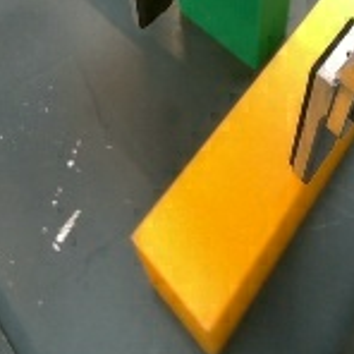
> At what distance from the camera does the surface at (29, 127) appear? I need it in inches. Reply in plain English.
The distance between the lens and the surface at (29, 127) is 8.2 inches.
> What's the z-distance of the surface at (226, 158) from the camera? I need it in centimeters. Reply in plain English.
In camera coordinates, the surface at (226, 158) has a depth of 14.3 centimeters.
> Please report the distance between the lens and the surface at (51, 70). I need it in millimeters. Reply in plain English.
Along the camera's viewing axis, the surface at (51, 70) is 223 millimeters out.
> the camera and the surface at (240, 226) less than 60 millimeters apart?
No.
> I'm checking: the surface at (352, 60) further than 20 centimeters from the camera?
No.
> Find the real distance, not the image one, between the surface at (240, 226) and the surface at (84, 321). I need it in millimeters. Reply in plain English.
The segment joining the surface at (240, 226) and the surface at (84, 321) has a length of 76 millimeters.
